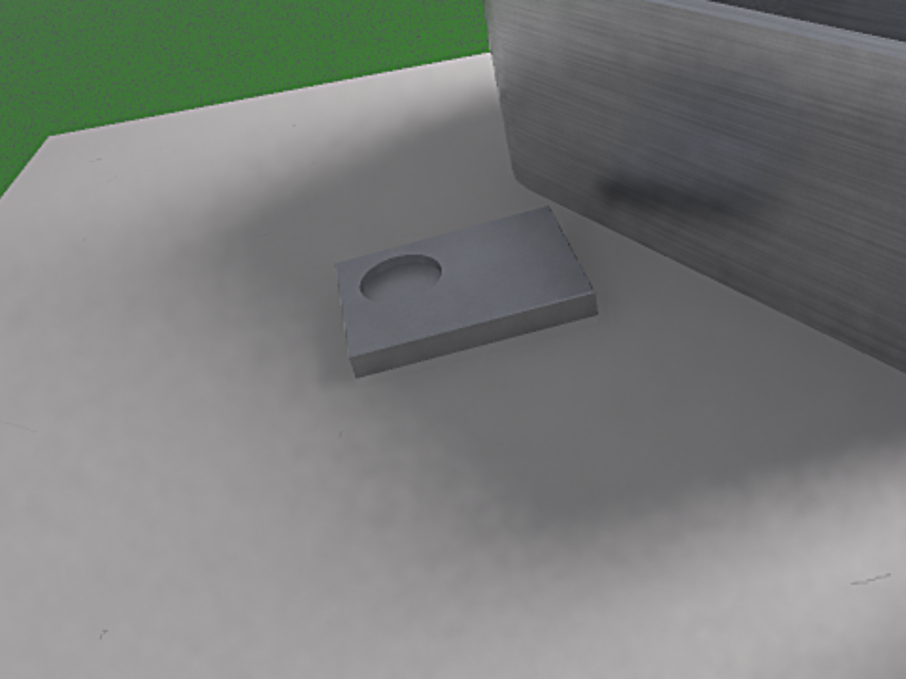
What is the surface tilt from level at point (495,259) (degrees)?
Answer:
0 degrees
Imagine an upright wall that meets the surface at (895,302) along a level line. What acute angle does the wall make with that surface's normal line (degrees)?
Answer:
90 degrees
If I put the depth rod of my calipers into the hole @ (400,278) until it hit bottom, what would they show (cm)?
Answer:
0.4 centimetres
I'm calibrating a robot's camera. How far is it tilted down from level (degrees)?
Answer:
37 degrees
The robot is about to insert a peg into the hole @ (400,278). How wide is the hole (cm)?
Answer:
2.9 centimetres
